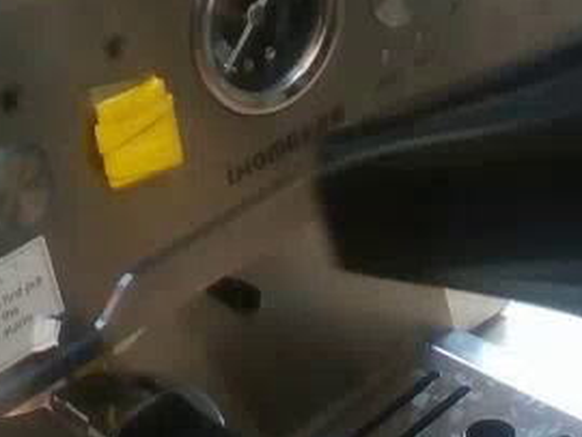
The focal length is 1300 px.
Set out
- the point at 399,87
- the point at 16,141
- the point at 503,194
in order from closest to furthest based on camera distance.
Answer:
the point at 503,194
the point at 16,141
the point at 399,87

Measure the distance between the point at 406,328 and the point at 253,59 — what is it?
0.869 feet

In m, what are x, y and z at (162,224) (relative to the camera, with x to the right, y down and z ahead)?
(-0.028, 0.001, 0.283)

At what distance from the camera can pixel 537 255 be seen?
0.21m

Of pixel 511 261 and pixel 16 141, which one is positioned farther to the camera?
pixel 16 141

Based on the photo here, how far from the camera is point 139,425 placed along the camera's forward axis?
1.000 feet

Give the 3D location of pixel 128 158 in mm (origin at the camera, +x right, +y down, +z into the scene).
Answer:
(-33, -12, 267)

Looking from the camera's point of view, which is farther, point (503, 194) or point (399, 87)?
point (399, 87)

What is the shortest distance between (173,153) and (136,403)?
0.225 ft

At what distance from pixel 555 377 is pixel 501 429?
35mm

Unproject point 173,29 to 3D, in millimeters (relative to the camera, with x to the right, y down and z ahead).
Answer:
(-24, -40, 270)

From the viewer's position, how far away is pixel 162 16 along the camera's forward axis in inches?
10.51

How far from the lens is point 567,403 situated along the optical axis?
1.664 feet

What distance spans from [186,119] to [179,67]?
0.038 feet

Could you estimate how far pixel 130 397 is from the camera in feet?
1.03

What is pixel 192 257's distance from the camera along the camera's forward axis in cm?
29.3

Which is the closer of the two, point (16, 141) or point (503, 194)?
point (503, 194)

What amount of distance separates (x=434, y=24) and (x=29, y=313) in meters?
0.13

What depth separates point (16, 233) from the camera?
10.08 inches

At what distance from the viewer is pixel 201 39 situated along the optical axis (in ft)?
0.91

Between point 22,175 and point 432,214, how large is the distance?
86mm

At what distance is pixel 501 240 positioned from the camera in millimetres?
209

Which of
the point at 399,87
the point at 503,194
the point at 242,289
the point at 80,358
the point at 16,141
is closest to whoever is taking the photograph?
the point at 503,194
